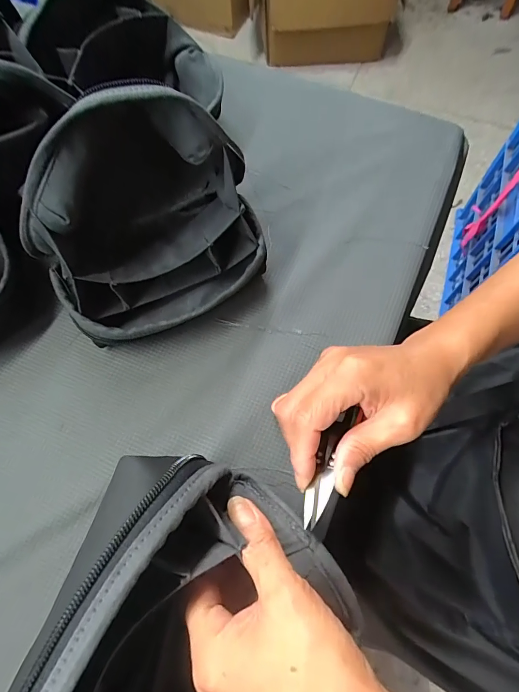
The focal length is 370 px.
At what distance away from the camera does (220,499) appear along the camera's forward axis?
0.211m

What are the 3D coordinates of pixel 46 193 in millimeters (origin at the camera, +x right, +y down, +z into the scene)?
(-131, -94, 226)

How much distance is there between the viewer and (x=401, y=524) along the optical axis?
366mm

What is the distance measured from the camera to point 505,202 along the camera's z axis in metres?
0.892

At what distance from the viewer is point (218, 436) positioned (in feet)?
0.934

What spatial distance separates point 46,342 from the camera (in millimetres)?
323

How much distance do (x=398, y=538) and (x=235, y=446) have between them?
207mm

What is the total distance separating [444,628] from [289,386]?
256mm

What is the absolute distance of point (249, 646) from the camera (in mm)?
153

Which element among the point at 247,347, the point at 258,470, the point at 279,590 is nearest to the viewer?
the point at 279,590

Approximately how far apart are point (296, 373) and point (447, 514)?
0.736 ft

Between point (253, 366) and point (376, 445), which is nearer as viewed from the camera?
point (376, 445)

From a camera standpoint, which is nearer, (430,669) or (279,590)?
(279,590)

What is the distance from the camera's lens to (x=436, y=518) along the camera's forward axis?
0.369m

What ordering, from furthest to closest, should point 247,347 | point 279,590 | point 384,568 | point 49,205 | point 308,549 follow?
1. point 384,568
2. point 247,347
3. point 49,205
4. point 308,549
5. point 279,590

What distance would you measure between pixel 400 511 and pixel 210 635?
270 mm

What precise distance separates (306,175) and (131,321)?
219 millimetres

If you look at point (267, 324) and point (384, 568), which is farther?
point (384, 568)

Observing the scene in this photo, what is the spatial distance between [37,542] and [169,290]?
8.30 inches

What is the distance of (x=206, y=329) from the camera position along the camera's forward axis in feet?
1.039

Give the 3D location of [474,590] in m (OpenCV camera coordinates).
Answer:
(0.194, 0.221, 0.331)

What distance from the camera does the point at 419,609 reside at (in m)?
0.331

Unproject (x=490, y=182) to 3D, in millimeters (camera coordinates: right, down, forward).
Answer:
(648, -459, 1026)
